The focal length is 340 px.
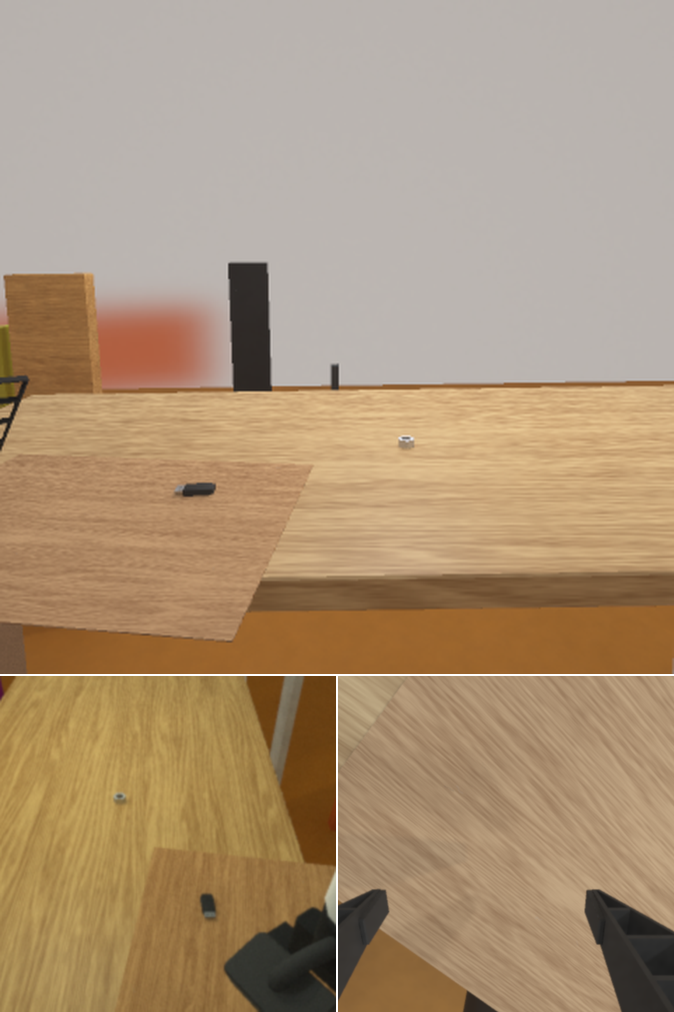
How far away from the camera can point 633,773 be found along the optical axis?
0.174m

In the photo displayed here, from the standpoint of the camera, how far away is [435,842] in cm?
19.2

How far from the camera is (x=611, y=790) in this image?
0.583ft

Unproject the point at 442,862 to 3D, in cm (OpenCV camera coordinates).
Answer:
(-3.7, 1.1, 19.6)

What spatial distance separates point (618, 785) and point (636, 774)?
1.0cm

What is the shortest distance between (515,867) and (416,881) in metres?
0.059

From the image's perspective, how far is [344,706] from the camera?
0.552 feet

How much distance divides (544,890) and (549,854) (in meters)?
0.023

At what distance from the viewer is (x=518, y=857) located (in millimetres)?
193

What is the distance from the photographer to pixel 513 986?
228 millimetres

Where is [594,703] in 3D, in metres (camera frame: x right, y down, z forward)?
(0.043, -0.067, 0.163)

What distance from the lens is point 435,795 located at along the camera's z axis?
7.16 inches

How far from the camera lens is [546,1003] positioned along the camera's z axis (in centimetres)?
23.3

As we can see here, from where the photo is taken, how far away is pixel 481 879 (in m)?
0.199

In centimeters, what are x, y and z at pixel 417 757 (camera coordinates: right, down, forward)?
(-4.5, -4.4, 17.5)

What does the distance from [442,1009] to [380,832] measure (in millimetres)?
1494
